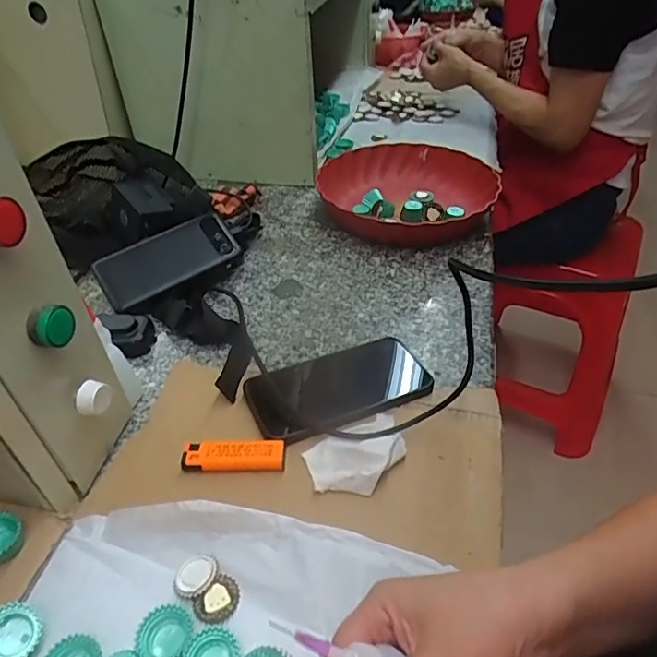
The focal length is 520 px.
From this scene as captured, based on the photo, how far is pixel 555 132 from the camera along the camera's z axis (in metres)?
0.914

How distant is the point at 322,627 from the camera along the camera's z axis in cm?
31.5

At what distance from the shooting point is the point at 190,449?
409 millimetres

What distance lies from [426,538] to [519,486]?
107.2cm

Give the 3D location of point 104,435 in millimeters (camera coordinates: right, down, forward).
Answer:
(-186, 89, 429)

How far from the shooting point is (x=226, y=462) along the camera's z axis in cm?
40.3

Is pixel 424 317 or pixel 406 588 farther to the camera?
pixel 424 317

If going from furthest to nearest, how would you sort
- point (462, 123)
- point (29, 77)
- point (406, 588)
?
point (462, 123) > point (29, 77) > point (406, 588)

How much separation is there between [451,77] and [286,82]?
0.480 m

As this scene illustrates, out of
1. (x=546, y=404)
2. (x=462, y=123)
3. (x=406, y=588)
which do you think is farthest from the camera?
(x=546, y=404)

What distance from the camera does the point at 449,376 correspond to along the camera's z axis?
1.627 feet

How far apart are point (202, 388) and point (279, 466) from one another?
0.413ft

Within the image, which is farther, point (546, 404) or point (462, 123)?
point (546, 404)

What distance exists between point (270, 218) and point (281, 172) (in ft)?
0.380

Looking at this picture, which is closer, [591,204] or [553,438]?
[591,204]

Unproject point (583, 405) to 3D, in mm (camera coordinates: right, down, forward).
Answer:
(610, 184, 1232)

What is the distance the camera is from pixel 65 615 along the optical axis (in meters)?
0.326

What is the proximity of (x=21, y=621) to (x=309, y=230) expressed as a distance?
1.746ft

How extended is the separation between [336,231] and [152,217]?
0.792 ft

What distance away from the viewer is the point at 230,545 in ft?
1.157

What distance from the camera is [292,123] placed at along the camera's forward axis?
30.13 inches

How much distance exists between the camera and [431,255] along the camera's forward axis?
65.7 centimetres

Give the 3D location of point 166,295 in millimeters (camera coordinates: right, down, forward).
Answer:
(-180, -36, 573)
